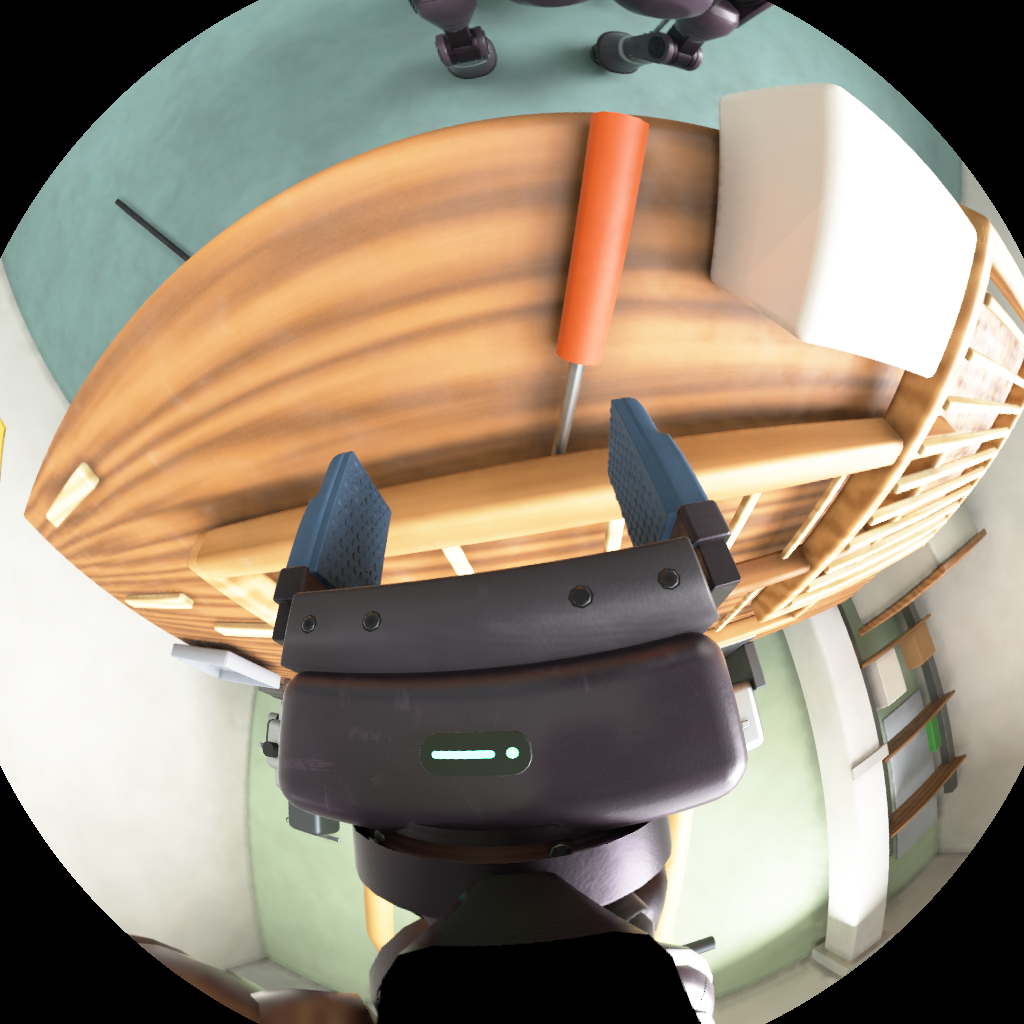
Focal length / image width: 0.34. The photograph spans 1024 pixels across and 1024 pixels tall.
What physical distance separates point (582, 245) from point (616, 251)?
1.7 cm

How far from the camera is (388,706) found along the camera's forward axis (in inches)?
2.10

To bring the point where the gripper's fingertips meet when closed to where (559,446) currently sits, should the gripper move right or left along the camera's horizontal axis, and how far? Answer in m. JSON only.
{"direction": "right", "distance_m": 0.043}

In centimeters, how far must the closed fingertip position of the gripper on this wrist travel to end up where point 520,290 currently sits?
11.0

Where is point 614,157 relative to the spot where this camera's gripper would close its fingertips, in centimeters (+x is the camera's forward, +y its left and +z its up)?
(-4.2, -5.5, 13.5)

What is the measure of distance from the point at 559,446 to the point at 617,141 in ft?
0.629

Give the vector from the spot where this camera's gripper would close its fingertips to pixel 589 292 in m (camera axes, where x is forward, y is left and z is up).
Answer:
(0.015, -0.048, 0.089)

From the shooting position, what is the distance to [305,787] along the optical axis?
43 millimetres

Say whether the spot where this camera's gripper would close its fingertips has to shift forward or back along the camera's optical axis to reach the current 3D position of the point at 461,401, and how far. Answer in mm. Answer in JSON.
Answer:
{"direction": "forward", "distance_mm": 90}

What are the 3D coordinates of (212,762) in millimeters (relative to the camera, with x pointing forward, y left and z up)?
(1135, 1863, -1558)

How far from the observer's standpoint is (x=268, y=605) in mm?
318

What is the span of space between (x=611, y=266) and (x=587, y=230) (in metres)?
0.022

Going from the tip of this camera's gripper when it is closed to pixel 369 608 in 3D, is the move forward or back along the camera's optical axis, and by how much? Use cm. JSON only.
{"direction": "back", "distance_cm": 6.2}

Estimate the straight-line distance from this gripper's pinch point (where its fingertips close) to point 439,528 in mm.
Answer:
96

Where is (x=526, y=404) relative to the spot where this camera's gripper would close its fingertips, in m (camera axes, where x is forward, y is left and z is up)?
(0.096, -0.020, 0.053)

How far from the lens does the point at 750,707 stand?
0.682 metres

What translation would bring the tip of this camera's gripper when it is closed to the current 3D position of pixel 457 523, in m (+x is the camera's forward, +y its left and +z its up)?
(0.082, 0.024, -0.027)

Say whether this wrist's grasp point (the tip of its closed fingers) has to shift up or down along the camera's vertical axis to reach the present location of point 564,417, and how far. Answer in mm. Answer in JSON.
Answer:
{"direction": "up", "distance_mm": 41}

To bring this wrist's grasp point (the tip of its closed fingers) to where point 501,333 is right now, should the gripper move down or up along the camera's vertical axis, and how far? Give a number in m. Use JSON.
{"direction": "up", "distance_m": 0.085}

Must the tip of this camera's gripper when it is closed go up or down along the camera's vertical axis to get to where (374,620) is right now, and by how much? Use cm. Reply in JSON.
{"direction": "down", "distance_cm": 4.2}
